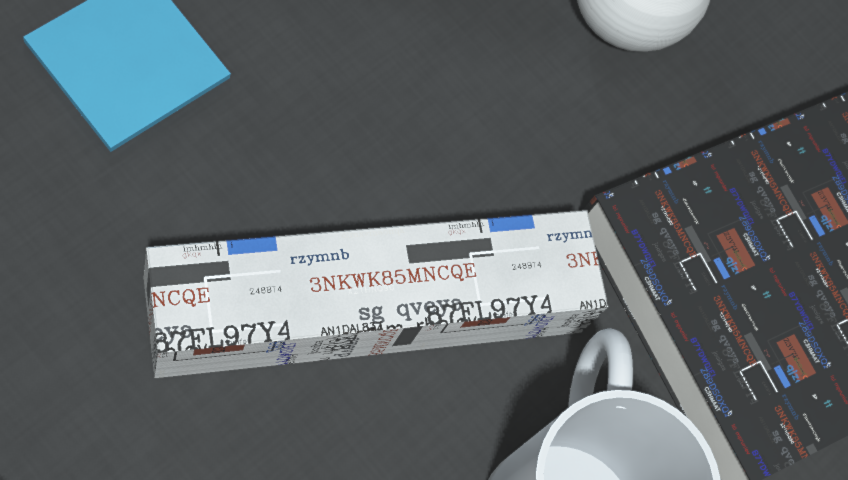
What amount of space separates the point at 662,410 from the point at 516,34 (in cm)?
23.2

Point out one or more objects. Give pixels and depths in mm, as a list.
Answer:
- mug [612,430]: 602 mm
- tile [126,63]: 658 mm

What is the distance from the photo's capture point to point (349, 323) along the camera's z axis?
1.965 ft

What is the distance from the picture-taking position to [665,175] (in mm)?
668

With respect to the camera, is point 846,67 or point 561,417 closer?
point 561,417

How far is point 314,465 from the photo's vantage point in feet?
2.020

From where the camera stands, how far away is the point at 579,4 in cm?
69.8

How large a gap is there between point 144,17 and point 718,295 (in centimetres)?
29.5

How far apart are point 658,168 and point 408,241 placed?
0.153 m

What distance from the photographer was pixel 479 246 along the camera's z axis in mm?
624

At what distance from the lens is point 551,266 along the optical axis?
2.060 feet

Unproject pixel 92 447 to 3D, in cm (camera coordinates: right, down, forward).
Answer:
(-13.8, 8.7, 59.9)

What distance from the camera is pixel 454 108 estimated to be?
69.1 centimetres

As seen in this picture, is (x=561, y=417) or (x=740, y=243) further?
(x=740, y=243)

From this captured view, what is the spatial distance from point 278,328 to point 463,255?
0.088 m

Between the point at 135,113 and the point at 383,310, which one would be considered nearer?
the point at 383,310

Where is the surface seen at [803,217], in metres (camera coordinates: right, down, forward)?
(0.179, -0.011, 0.676)

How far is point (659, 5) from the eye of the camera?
2.200 feet
